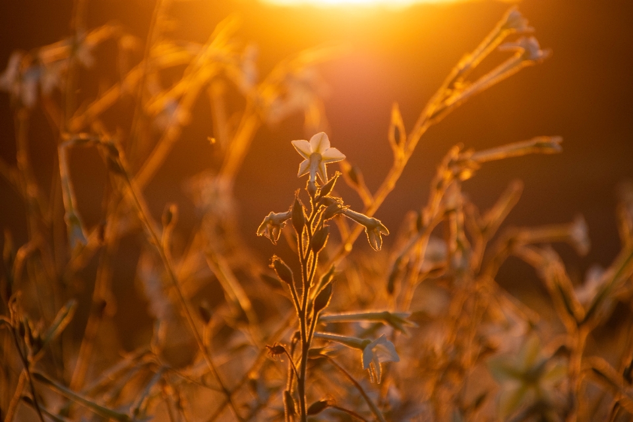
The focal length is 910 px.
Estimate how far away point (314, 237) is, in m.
0.34
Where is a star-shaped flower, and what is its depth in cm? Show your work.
Position in the image: (316, 156)
Endpoints: (315, 134), (324, 182)
Apparent size = sqrt((324 - 315)^2 + (182 - 134)^2) = 49 px
Real size: about 1.9 cm
Depth = focal length * real size / apparent size = 910 * 1.9 / 49 = 35.3 cm
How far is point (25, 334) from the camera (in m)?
0.38
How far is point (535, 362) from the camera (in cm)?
46.7
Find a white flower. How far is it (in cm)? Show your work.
Position in the image: (368, 351)
Endpoints: (316, 332), (399, 361)
Apparent size = sqrt((399 - 316)^2 + (361 - 332)^2) = 88 px
Real size: about 3.6 cm
Depth = focal length * real size / apparent size = 910 * 3.6 / 88 = 37.2 cm
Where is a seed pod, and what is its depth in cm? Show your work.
Position in the image: (298, 216)
Endpoints: (296, 196), (299, 235)
Apparent size = sqrt((299 - 296)^2 + (235 - 196)^2) = 39 px
Real size: about 1.5 cm
Depth = focal length * real size / apparent size = 910 * 1.5 / 39 = 35.0 cm
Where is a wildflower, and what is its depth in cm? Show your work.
Position in the image: (373, 316)
Endpoints: (320, 316), (417, 324)
Apparent size = sqrt((417 - 320)^2 + (324 - 316)^2) = 97 px
Real size: about 4.2 cm
Depth = focal length * real size / apparent size = 910 * 4.2 / 97 = 39.4 cm
